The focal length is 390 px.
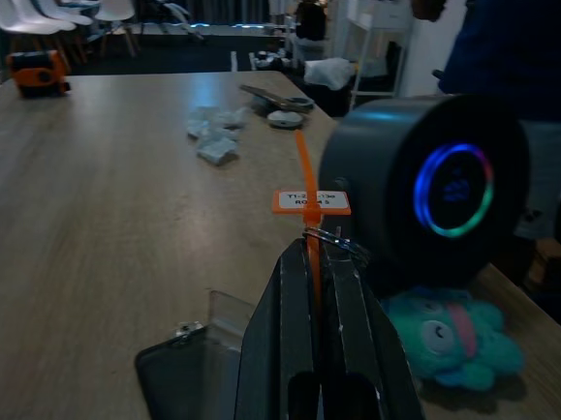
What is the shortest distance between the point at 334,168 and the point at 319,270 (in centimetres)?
22.3

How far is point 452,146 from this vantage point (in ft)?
0.903

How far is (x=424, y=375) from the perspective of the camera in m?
0.267

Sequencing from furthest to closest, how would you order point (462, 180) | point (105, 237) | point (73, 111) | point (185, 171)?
point (73, 111) > point (185, 171) > point (105, 237) > point (462, 180)

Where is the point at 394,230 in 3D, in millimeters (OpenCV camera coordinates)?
(80, 15, 272)

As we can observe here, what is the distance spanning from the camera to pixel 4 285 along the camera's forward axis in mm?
345

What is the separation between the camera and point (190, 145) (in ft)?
1.972

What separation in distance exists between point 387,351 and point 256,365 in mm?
23

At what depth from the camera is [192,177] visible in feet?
1.699

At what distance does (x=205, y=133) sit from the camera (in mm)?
615

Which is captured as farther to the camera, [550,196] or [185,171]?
[550,196]

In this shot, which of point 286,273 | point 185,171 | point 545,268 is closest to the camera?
point 286,273

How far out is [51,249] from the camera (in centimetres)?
38.9

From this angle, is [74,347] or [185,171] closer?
[74,347]

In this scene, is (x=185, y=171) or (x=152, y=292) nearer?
(x=152, y=292)

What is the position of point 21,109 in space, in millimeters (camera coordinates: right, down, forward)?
(-469, -182, 707)

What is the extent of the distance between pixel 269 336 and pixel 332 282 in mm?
19

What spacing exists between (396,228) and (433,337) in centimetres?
7.9

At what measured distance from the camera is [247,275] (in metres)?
0.370

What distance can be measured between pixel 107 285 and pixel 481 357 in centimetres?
30.5

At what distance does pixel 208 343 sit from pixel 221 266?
0.305ft

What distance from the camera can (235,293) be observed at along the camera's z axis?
350 mm

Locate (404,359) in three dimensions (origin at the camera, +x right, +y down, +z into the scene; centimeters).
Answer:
(2.2, 2.6, 6.9)
